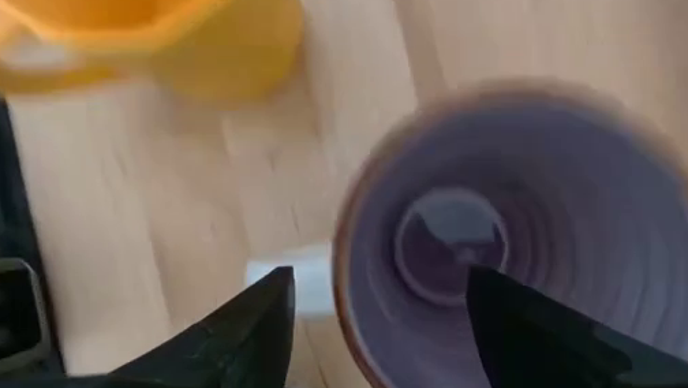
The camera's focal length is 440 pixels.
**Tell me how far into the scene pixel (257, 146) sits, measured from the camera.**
Approx. 207 mm

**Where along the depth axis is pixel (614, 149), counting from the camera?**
Approx. 103 mm

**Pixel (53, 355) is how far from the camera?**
Approx. 205 mm

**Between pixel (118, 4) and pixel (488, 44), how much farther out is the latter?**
Approx. 36 mm

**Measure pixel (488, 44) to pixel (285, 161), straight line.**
Approx. 105 mm

